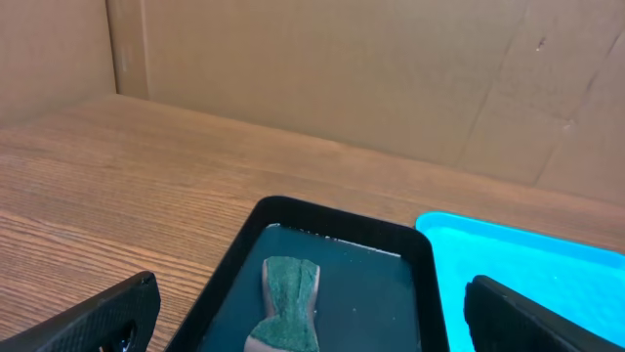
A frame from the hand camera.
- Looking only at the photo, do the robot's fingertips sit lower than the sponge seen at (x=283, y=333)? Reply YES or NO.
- NO
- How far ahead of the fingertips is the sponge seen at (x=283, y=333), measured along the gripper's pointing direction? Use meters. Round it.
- Roughly 0.09 meters
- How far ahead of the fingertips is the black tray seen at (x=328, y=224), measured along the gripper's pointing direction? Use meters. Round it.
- Roughly 0.23 meters
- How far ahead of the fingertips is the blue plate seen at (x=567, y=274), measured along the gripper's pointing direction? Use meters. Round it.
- Roughly 0.22 meters
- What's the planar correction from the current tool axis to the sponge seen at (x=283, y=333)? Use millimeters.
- Left: 21 millimeters, down: 131 millimeters
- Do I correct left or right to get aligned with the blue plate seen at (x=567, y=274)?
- Right
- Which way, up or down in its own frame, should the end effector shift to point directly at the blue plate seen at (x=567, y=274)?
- Down
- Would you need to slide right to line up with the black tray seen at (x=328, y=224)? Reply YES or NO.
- YES
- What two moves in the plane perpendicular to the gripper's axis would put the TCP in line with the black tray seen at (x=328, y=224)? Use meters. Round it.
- Right: 0.02 meters, down: 0.13 meters
